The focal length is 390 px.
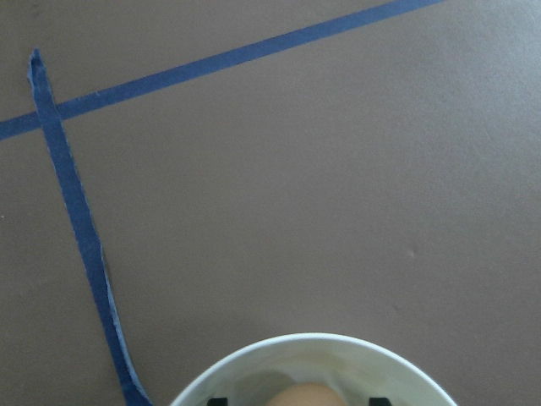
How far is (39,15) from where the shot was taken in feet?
0.709

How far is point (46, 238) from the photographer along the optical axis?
18.1cm

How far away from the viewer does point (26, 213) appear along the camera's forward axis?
0.184 m

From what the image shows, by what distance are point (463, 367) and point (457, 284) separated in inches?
1.49

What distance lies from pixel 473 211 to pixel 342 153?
74 millimetres

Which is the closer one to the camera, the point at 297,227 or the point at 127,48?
the point at 297,227

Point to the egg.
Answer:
(304,396)

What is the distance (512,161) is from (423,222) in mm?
65

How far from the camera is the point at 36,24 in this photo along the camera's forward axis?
21.5cm

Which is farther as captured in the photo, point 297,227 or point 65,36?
point 65,36

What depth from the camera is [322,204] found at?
0.198 m

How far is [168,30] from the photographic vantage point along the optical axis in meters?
0.220

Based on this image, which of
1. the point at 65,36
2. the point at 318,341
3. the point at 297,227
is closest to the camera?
the point at 318,341

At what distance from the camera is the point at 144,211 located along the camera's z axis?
189mm

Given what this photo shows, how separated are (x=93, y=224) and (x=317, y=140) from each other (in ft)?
0.390

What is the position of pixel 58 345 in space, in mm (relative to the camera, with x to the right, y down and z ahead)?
(-91, 60, 169)

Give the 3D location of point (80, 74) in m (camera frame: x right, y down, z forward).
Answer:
(-0.101, -0.069, 0.208)

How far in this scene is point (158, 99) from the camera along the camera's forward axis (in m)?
0.207
